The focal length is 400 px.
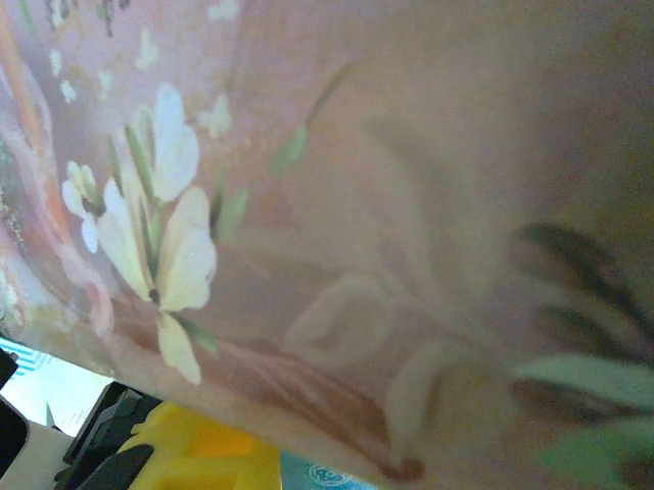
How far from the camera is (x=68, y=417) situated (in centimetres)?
47.1
